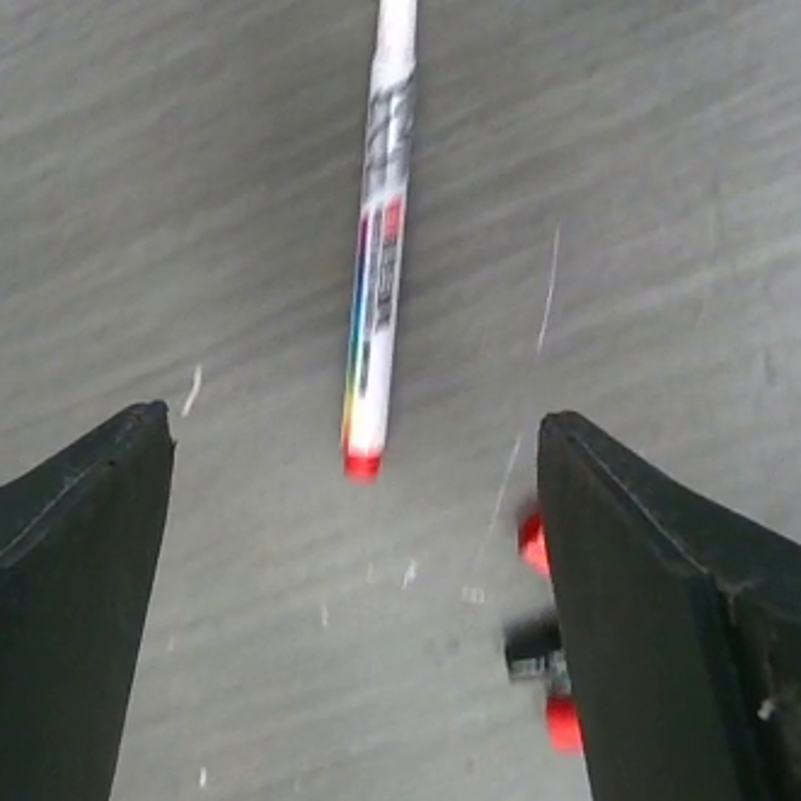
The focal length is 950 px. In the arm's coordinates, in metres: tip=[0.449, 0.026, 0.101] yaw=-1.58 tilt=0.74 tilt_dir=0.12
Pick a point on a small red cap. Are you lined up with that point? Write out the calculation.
Small red cap: at (359, 465)
Going straight down, the gripper lands at: (395, 342)
Error right in the image ≈ -0.009 m
Error up in the image ≈ -0.030 m
Image right, in the arm's axes = (cos(yaw), sin(yaw)) = (cos(-1.58), sin(-1.58)) = (-0.009, -1.000)
Image up, in the arm's axes = (-sin(yaw), cos(yaw)) = (1.000, -0.009)
Move = error right · image right + error up · image up = -0.009 · (-0.009, -1.000) + (-0.030) · (1.000, -0.009) = (-0.030, 0.009) m
Target = tip + move = (0.449, 0.026) + (-0.030, 0.009) = (0.419, 0.035) m
Length of the move = √((-0.030)² + 0.009²) = 0.031 m
Lined up (within 0.02 m)? 0.031 ≥ 0.02, so no
